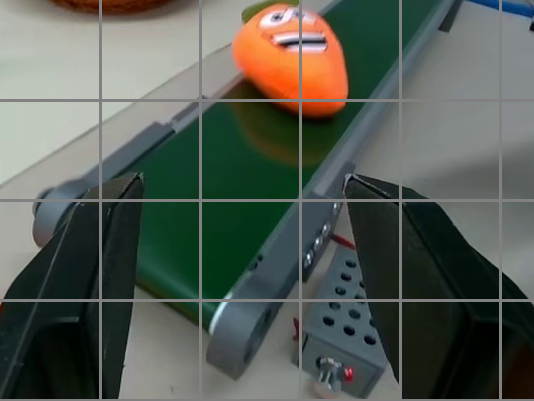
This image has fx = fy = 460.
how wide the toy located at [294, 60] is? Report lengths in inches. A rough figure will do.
Around 2 inches, I'd say.
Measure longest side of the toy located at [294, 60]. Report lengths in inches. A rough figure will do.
Roughly 3 inches at its longest.
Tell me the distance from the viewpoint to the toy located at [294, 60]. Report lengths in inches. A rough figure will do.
Somewhere near 10 inches.
